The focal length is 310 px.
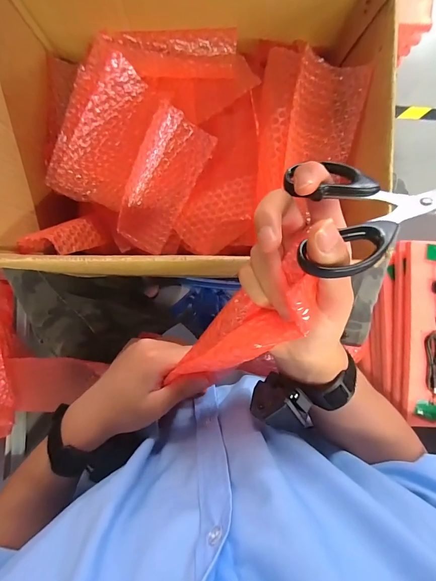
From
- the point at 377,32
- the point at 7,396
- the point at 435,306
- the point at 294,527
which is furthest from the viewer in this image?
the point at 435,306

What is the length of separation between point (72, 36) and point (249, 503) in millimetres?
584

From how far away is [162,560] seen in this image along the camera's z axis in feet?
0.669

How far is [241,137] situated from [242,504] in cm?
37.7

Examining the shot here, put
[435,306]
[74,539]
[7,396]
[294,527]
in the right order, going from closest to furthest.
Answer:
[294,527]
[74,539]
[7,396]
[435,306]

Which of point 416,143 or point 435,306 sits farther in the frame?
point 416,143

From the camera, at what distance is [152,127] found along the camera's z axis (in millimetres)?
367

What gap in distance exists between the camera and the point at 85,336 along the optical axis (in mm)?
478

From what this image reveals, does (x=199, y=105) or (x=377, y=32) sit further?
(x=199, y=105)

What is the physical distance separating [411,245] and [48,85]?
2.881 feet

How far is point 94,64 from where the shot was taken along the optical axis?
0.400m

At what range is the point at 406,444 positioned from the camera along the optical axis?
12.48 inches

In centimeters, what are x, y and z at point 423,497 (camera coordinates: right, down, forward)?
(16.7, 16.9, 25.4)

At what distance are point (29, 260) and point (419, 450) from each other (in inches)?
17.20

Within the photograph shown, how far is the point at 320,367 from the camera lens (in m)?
0.245

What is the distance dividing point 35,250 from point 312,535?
1.282ft

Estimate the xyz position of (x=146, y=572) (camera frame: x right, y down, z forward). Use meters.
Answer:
(-0.045, 0.179, 0.197)

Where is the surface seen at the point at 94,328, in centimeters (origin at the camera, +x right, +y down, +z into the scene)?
(-19.3, 5.9, 48.6)

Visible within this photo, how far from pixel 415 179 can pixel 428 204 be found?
1.120m

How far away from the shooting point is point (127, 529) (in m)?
0.231

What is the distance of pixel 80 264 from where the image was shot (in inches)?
11.73

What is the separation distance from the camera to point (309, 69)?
1.107 ft

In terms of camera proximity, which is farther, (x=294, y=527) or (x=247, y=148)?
(x=247, y=148)
